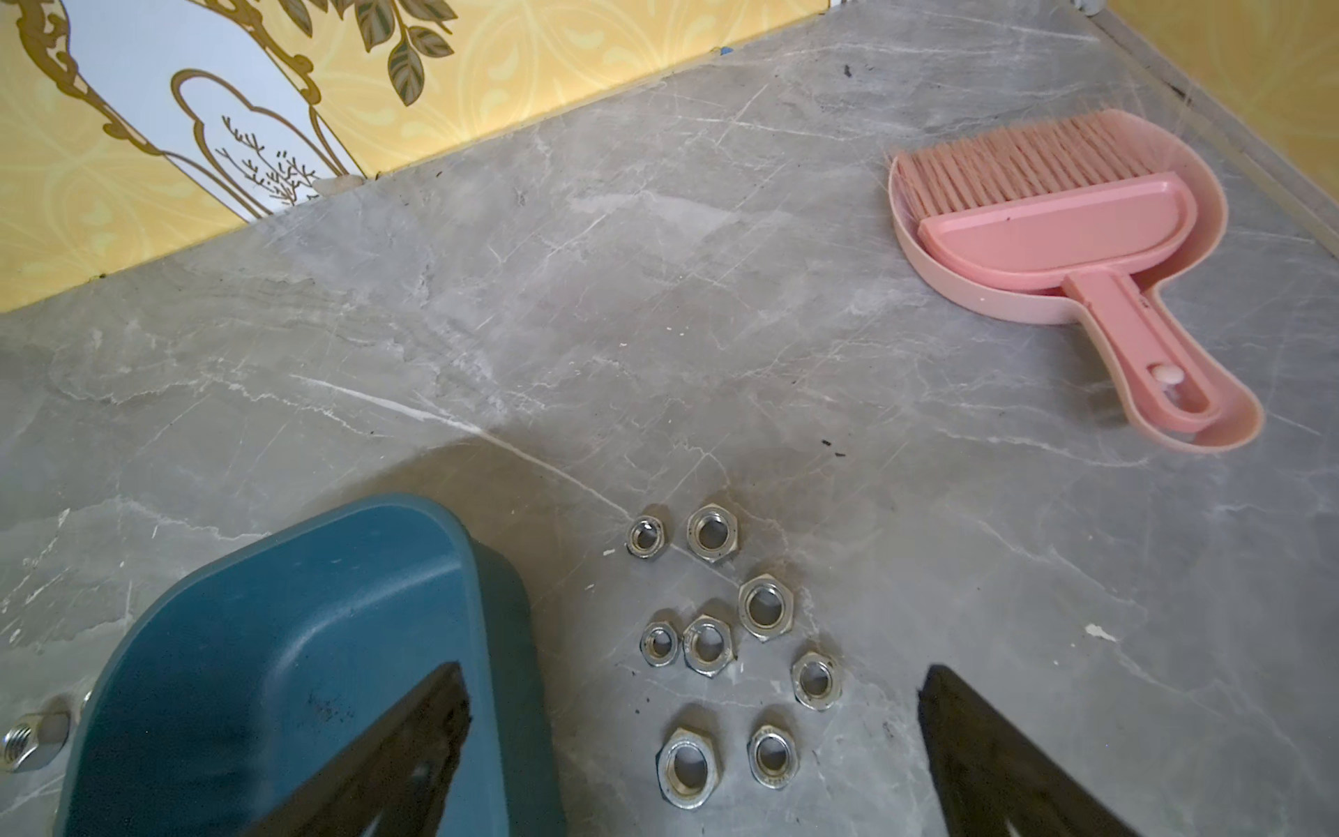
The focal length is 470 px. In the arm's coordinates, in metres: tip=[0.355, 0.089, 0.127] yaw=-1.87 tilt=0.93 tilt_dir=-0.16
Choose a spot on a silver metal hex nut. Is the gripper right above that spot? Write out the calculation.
Silver metal hex nut: at (816, 675)
Where the gripper would land: (738, 677)
Error right in the image ≈ 0.032 m
Error up in the image ≈ 0.001 m
Image right, in the arm's axes = (cos(yaw), sin(yaw)) = (cos(-1.87), sin(-1.87)) = (-0.295, -0.956)
Image up, in the arm's axes = (-sin(yaw), cos(yaw)) = (0.956, -0.295)
Move = error right · image right + error up · image up = 0.032 · (-0.295, -0.956) + 0.001 · (0.956, -0.295) = (-0.008, -0.031) m
Target = tip + move = (0.355, 0.089) + (-0.008, -0.031) = (0.347, 0.058) m
Distance to move = √((-0.008)² + (-0.031)²) = 0.032 m
Lined up (within 0.02 m)? 0.032 ≥ 0.02, so no
